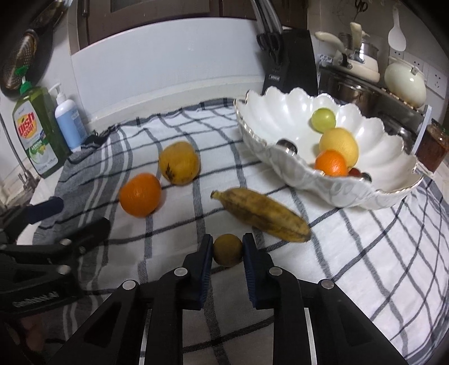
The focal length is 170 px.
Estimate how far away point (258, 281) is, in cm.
7.1
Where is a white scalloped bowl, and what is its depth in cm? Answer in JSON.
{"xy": [272, 117], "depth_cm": 27.5}
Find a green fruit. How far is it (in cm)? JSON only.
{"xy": [323, 117], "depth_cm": 25.0}
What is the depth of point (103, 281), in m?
0.117
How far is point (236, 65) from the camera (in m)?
0.393
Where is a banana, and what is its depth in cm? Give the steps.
Location: (253, 208)
Endpoints: (255, 226), (268, 197)
Apparent size = √((268 - 255)² + (226 - 197)²) = 32 px
Actual size ≈ 2.8 cm
Depth = focal length × actual size / apparent size = 170 × 2.8 / 32 = 14.9 cm
